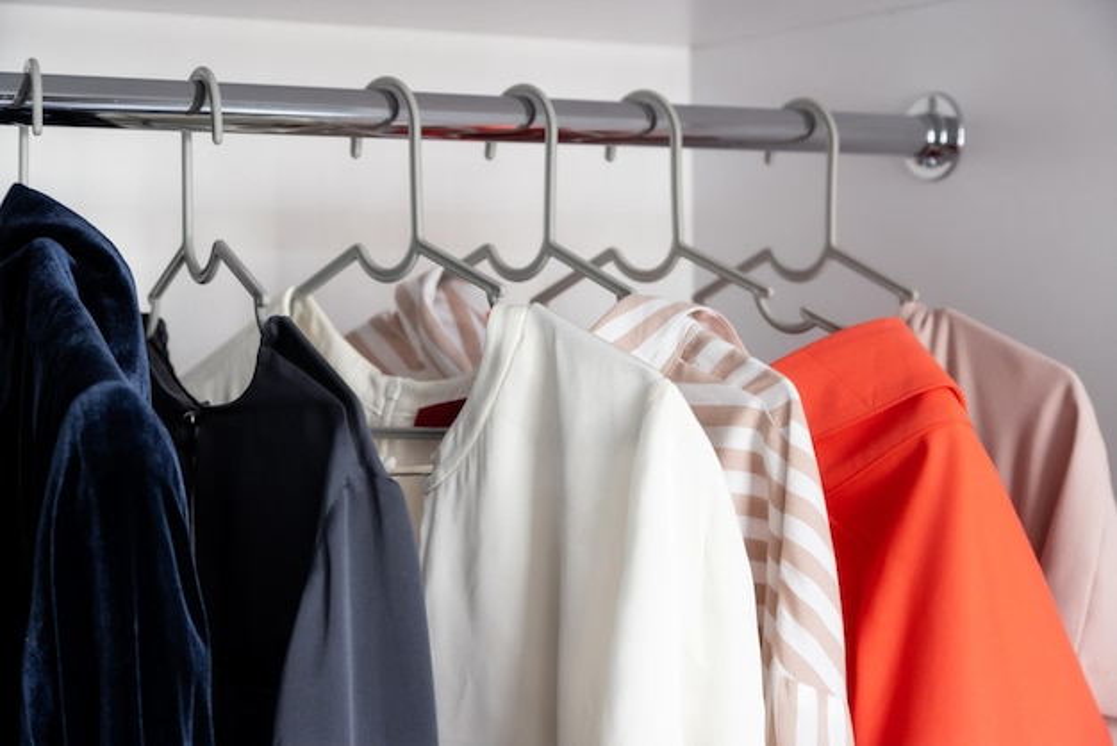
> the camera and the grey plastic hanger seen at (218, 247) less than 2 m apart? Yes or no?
yes
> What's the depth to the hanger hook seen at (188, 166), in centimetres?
108.0 cm
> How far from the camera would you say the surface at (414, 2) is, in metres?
1.308 m
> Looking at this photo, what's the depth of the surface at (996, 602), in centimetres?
100.8 cm
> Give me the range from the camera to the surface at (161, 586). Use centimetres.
86.4 cm
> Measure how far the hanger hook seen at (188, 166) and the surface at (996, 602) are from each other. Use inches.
16.2 in
